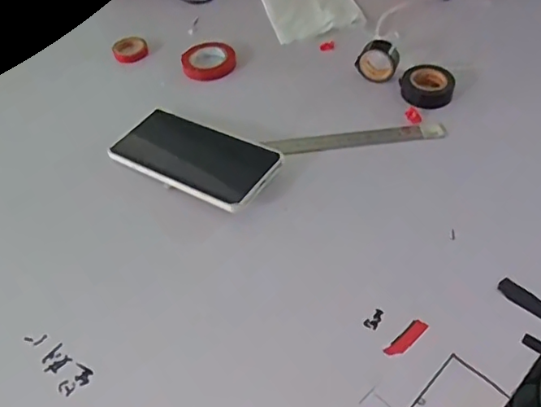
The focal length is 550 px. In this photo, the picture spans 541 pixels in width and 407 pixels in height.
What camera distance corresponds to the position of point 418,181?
0.541 metres

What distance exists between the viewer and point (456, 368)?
38.1cm

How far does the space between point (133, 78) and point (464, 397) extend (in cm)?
48.0

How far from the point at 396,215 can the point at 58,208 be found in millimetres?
358

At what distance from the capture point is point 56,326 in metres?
0.565

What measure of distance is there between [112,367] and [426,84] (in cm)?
44.8

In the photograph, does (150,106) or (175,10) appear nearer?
(150,106)

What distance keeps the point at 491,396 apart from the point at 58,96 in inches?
20.95

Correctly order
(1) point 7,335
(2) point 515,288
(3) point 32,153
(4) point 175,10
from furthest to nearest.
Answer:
(4) point 175,10
(3) point 32,153
(1) point 7,335
(2) point 515,288

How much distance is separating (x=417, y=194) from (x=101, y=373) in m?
0.368

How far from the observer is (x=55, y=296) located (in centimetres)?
57.4

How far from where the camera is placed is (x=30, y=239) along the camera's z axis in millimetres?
584

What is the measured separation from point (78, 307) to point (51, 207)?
0.367 ft

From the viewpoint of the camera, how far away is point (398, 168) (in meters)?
0.531

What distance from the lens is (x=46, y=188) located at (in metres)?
0.599

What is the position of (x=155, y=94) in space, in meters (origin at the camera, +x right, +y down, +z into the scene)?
(-0.130, -0.122, 0.620)

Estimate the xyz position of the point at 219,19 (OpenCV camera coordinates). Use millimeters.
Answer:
(-66, -238, 710)

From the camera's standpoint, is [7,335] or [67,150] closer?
[7,335]

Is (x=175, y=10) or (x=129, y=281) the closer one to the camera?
(x=129, y=281)

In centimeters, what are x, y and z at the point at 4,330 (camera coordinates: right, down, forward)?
(-26.4, 12.5, 54.5)

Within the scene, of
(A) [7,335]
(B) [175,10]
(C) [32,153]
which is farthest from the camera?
(B) [175,10]

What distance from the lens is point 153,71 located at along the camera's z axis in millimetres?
643

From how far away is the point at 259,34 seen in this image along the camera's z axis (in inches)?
26.87
